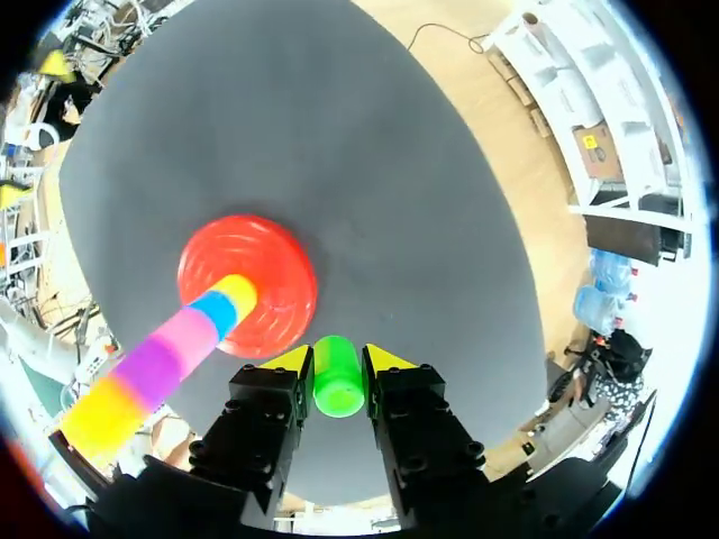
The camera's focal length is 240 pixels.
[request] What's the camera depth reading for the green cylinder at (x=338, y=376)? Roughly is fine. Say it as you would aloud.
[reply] eleven centimetres
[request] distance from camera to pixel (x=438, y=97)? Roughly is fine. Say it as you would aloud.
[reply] twenty-two centimetres
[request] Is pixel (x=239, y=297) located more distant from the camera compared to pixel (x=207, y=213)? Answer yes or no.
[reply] no
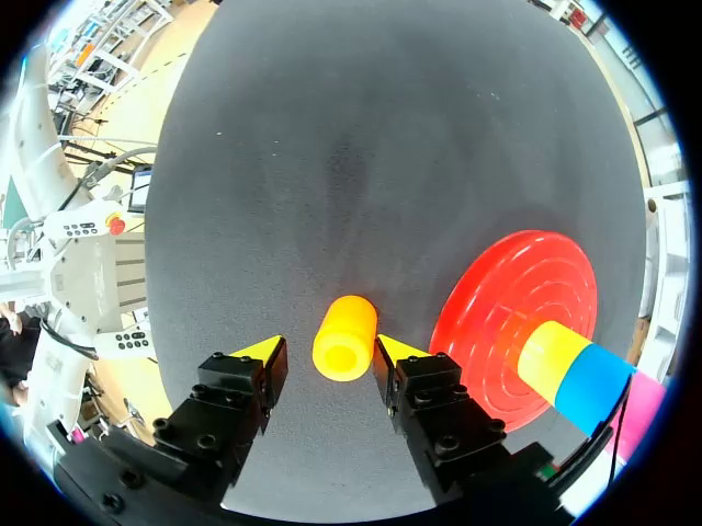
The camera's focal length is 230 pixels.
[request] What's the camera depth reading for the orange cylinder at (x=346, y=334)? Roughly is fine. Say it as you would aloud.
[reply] nine centimetres
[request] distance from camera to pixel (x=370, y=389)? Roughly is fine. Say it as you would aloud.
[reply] fourteen centimetres
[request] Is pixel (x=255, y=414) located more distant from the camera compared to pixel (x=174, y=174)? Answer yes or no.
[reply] no
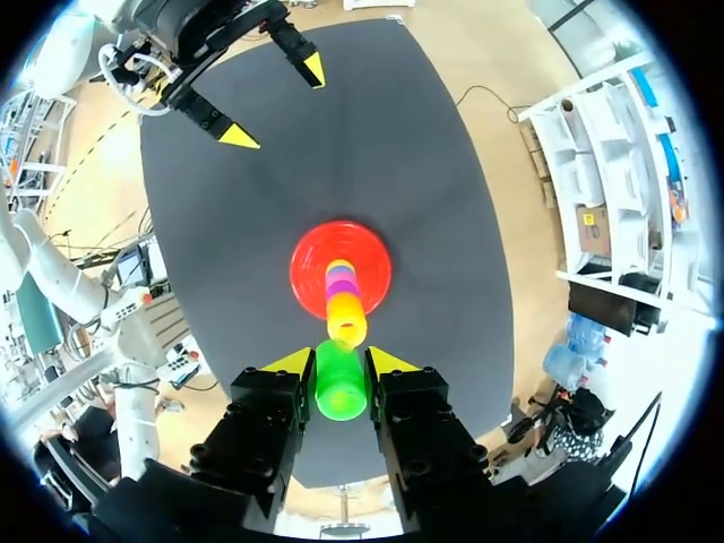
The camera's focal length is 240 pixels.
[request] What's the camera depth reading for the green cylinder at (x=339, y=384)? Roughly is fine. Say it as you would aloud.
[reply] eleven centimetres
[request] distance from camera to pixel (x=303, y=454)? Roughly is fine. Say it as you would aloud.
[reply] forty-six centimetres
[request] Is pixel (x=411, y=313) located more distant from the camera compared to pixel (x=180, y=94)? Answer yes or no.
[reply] yes
